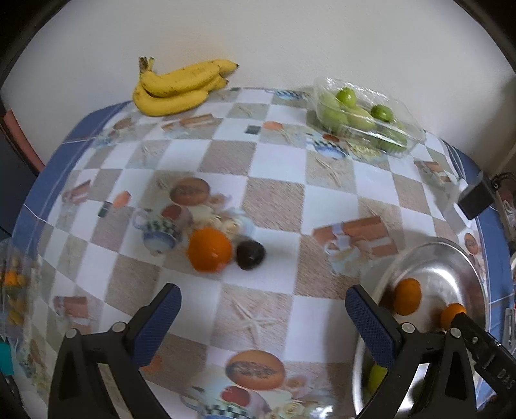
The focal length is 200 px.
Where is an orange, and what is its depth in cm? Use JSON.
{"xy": [210, 250], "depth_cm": 15.7}
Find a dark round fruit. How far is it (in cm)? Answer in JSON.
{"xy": [250, 250], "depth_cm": 17.1}
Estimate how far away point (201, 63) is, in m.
0.28
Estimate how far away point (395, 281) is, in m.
0.16
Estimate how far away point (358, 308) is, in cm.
8.9
